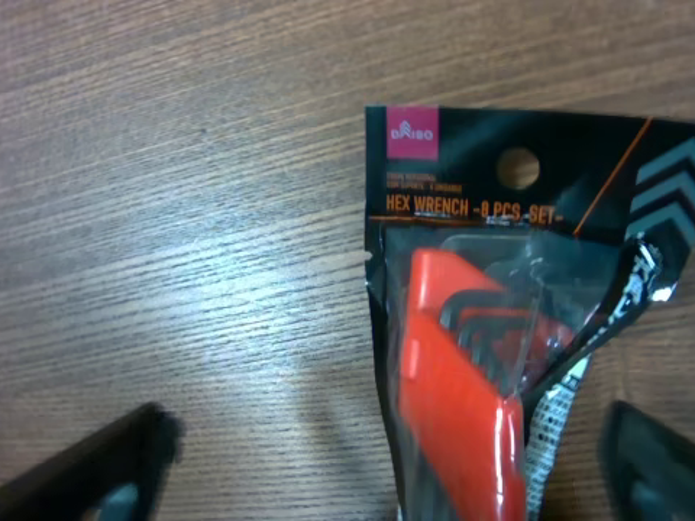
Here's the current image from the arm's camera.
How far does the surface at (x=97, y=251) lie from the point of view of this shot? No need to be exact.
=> around 16 centimetres
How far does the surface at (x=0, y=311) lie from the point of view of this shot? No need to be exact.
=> around 17 centimetres
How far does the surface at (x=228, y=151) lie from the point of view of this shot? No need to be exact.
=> around 15 centimetres
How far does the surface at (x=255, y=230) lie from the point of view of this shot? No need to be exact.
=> around 14 centimetres
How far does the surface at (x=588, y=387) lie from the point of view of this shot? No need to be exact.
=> around 12 centimetres
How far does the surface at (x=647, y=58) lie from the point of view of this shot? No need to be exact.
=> around 12 centimetres
